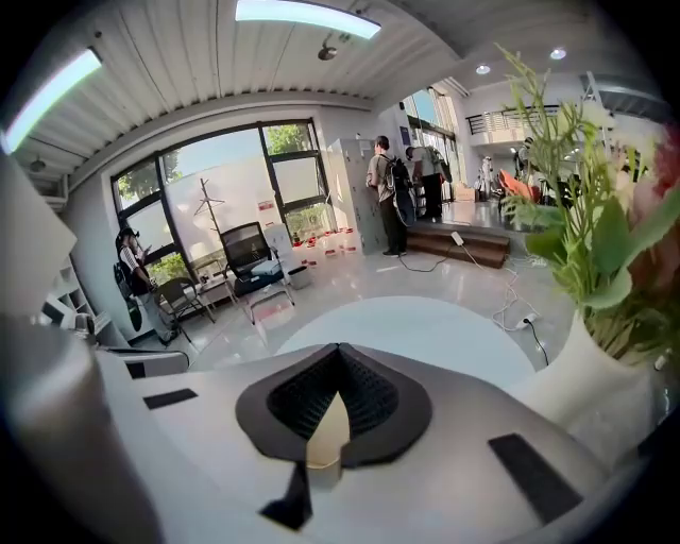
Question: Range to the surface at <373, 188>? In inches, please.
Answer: Approximately 88 in.

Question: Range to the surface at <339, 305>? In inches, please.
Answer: Approximately 59 in.

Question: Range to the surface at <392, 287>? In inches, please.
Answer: Approximately 62 in.

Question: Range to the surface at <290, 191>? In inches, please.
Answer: Approximately 93 in.

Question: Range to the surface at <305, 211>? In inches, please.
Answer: Approximately 102 in.

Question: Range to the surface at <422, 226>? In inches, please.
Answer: Approximately 96 in.

